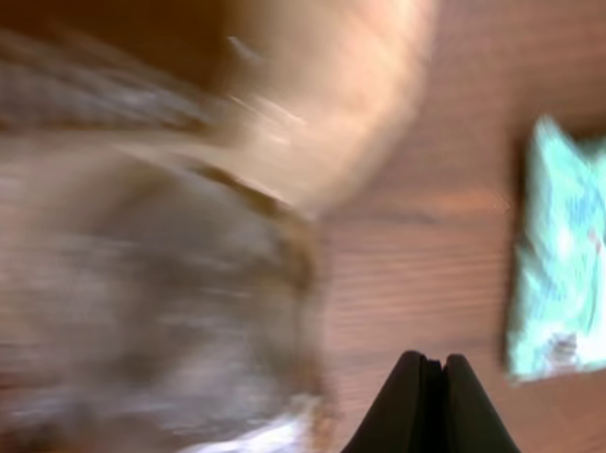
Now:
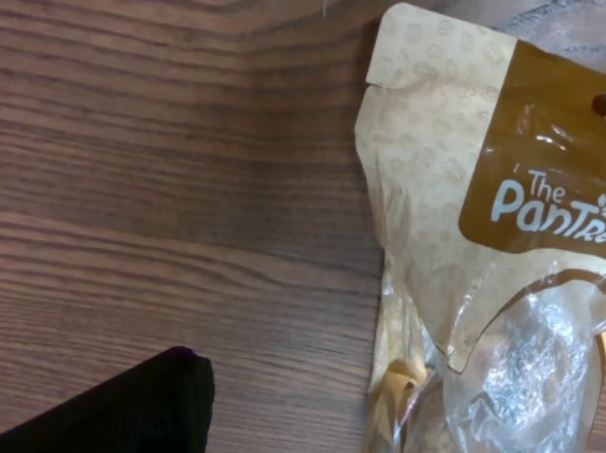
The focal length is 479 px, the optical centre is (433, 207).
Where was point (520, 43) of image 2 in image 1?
out of view
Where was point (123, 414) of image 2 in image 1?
on the gripper
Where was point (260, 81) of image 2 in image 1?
out of view
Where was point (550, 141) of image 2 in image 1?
out of view
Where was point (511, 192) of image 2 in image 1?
out of view
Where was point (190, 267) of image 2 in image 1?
out of view
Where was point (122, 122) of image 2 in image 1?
out of view
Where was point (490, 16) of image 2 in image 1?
out of view
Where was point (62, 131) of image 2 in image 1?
out of view
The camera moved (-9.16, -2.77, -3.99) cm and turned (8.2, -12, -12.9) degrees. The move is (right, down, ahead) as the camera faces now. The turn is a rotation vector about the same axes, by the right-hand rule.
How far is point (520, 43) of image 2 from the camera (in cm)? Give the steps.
In image 1: out of view, so can't triangulate
Estimated depth ≈ 15.1 cm
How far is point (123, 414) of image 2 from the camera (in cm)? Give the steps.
In image 1: it moves with the camera, so can't triangulate
Estimated depth ≈ 7.3 cm
